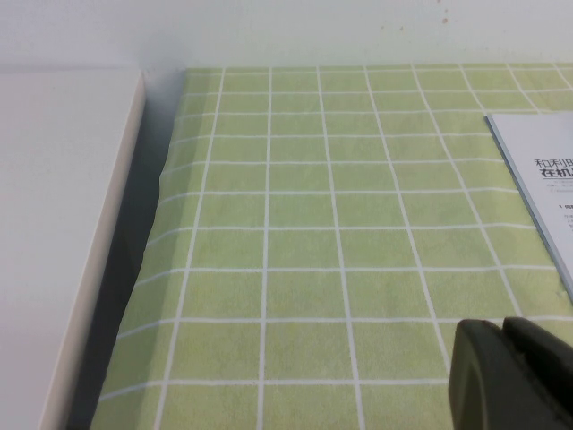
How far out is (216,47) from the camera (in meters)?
0.583

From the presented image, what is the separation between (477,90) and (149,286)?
383 mm

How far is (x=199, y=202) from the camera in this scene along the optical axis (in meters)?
0.416

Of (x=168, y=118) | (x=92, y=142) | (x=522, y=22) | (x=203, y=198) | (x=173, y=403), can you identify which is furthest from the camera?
(x=168, y=118)

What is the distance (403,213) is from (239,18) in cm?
29.3

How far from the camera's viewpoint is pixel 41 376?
306mm

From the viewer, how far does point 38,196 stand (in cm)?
42.9

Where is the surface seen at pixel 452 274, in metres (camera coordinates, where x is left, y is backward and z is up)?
(-0.110, -0.353, -0.034)

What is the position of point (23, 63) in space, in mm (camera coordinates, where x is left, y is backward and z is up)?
(285, -598, 175)

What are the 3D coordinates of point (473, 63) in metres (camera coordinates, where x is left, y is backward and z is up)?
(-0.206, -0.592, 0.173)

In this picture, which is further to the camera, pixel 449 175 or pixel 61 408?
pixel 449 175

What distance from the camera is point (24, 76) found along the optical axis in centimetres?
58.9

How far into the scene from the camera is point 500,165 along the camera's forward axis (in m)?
0.444

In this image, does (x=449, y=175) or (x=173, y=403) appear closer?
(x=173, y=403)

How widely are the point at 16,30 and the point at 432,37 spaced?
438mm

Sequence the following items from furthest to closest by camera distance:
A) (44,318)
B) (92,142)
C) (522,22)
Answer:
(522,22)
(92,142)
(44,318)

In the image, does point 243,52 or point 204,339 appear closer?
point 204,339

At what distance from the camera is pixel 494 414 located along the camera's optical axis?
0.249ft

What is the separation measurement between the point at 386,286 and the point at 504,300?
0.234 feet

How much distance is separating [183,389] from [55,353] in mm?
83

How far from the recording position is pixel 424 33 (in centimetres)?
57.0

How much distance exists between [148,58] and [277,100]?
0.162 metres

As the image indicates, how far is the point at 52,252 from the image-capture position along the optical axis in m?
0.381
